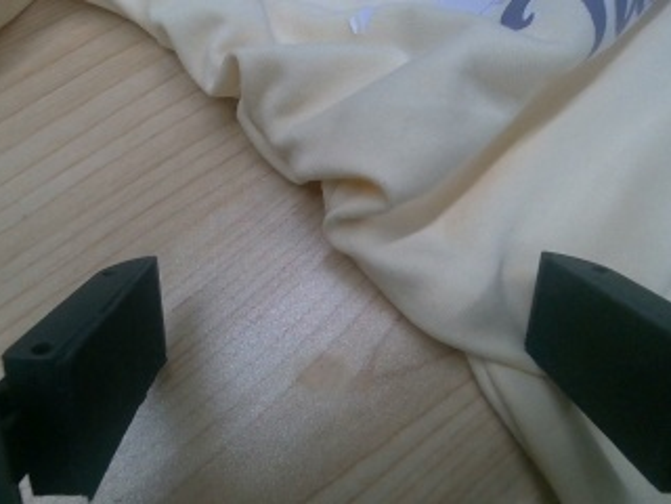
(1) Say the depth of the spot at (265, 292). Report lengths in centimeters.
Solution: The depth is 11.0cm.
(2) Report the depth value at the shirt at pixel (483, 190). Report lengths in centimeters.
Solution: Somewhere near 10.5cm.
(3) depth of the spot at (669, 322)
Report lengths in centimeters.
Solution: Maybe 6.9cm.
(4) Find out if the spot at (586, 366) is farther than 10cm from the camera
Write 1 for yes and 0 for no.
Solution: 0
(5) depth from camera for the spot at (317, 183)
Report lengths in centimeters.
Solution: Looks like 12.0cm.
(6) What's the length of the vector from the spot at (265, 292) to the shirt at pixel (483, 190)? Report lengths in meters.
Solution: Around 0.056m, point to point.
